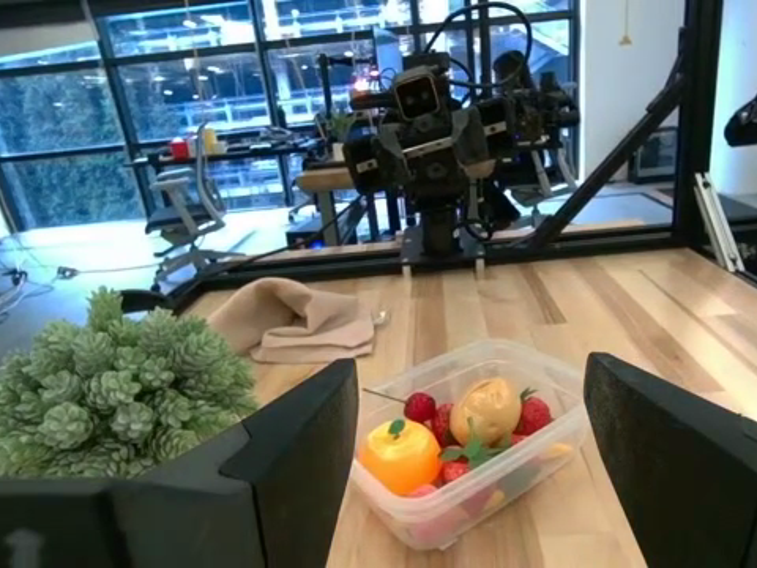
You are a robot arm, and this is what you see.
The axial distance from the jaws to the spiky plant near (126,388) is 13.7 cm.
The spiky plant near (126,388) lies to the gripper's left.
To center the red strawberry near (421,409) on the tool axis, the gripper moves 1.0 cm left and 14.2 cm down.
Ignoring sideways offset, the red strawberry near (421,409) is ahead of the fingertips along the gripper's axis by 20.6 cm.
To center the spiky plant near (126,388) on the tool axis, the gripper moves 16.6 cm left and 8.6 cm down.
